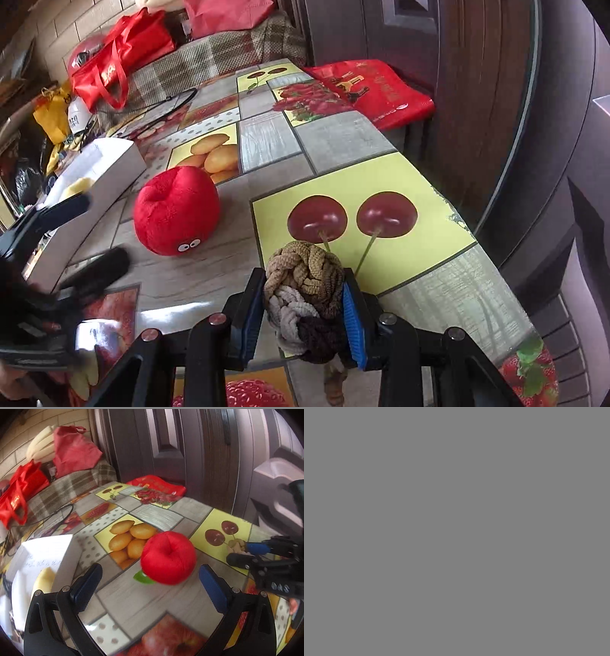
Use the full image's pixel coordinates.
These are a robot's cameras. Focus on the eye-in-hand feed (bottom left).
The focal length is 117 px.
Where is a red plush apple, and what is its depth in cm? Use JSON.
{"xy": [168, 557], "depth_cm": 11.5}
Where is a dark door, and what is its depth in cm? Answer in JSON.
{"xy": [190, 447], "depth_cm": 38.5}
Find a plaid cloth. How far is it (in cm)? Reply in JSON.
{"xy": [76, 483], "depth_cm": 46.7}
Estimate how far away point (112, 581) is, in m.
0.148
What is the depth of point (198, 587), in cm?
12.5
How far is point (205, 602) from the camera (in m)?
0.109
